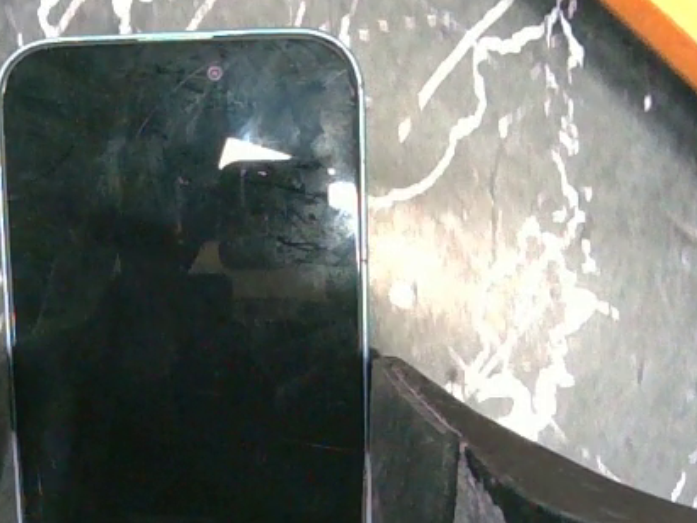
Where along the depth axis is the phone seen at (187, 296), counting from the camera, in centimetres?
14.2 cm
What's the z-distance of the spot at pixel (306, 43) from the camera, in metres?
0.143 m
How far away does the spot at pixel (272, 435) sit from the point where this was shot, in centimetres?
14.5 cm
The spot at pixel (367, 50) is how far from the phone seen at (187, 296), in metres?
0.062 m
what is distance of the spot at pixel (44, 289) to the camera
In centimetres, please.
13.8 cm
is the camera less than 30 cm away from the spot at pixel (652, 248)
Yes
